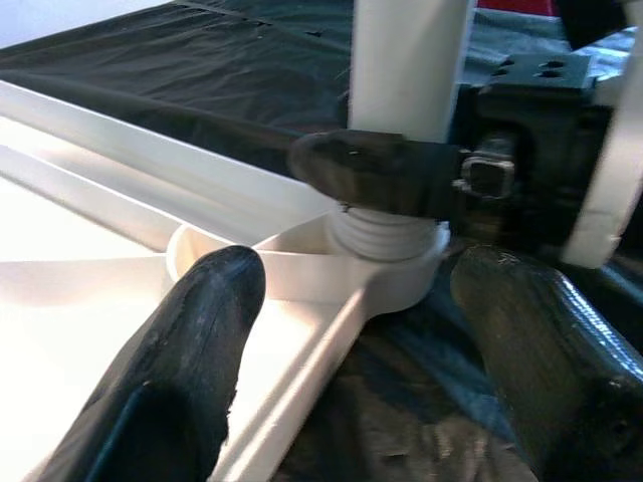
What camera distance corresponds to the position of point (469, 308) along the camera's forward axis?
0.09 meters

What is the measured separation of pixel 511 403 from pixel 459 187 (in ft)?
0.26

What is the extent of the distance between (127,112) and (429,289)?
29.5 centimetres

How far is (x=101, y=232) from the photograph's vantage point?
22.5 cm

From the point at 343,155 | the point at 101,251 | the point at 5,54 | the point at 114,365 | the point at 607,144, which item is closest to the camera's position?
the point at 114,365

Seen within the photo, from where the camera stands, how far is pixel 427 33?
0.13 meters

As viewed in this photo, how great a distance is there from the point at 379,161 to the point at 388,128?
0.046 ft

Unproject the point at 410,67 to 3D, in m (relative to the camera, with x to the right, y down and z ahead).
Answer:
(0.028, -0.058, 0.136)

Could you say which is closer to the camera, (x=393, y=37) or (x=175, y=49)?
(x=393, y=37)

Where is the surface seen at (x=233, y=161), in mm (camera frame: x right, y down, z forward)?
(-51, -44, 227)

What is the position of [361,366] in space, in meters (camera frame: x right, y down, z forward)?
(0.015, 0.053, 0.171)

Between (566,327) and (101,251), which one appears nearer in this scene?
(566,327)

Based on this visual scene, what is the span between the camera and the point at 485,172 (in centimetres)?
12.4

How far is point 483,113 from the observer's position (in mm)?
133

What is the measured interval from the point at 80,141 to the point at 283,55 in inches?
10.64

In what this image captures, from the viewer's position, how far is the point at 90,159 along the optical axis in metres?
0.28

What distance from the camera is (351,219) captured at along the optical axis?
173 mm

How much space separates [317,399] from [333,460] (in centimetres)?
2.3

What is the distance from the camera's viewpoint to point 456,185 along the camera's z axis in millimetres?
136

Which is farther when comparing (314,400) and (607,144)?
(314,400)

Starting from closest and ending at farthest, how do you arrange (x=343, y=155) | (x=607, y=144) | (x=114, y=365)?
(x=114, y=365) → (x=607, y=144) → (x=343, y=155)

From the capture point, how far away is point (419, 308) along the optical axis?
0.19 meters

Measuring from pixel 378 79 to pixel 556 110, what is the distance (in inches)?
2.25
